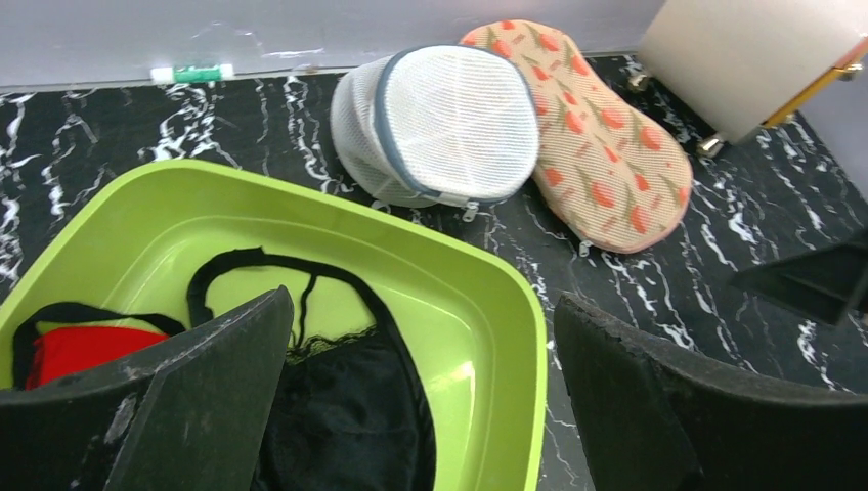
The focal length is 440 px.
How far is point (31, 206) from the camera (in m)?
0.38
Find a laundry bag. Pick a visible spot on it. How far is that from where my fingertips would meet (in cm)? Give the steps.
Where the fingertips would meet: pixel (420, 305), depth ≈ 14.9 cm
Laundry bag: pixel (435, 132), depth ≈ 38.0 cm
Forward = object depth - fingertip depth = 38.0 - 14.9 = 23.1 cm
Right of the fingertips ≈ 1.0 cm
Down from the fingertips ≈ -11.9 cm
Distance = √(forward² + right² + down²) = √(23.1² + 1.0² + (-11.9)²) = 26.0 cm
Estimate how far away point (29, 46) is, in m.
0.41
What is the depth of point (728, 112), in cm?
49.5
